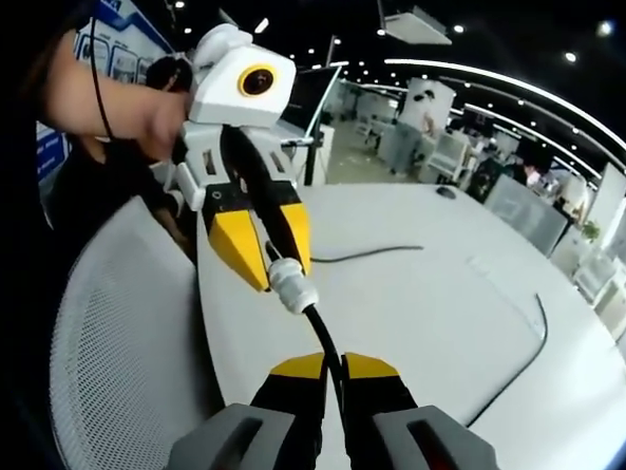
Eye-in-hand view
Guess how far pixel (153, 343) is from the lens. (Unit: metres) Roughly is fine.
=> 0.19 m
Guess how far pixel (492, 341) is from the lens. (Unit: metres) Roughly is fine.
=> 0.27 m
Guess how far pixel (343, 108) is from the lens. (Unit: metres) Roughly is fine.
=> 4.83 m
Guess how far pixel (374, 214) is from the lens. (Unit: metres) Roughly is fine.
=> 0.59 m
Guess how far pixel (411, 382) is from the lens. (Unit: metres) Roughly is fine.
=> 0.23 m
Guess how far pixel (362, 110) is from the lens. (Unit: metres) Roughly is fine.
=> 4.63 m
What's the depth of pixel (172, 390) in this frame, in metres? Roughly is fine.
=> 0.17 m
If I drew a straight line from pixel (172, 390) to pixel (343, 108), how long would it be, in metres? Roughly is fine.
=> 5.77 m
